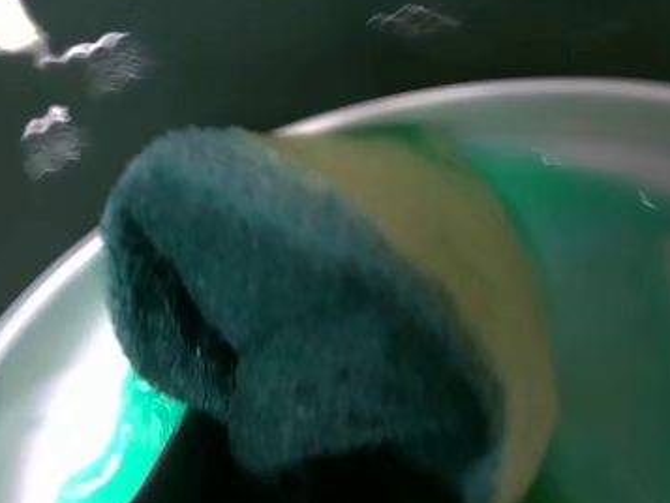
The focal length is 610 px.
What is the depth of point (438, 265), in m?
0.071
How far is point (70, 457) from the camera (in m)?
0.103
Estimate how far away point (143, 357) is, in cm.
7.9
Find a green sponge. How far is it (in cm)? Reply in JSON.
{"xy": [325, 310], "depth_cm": 6.9}
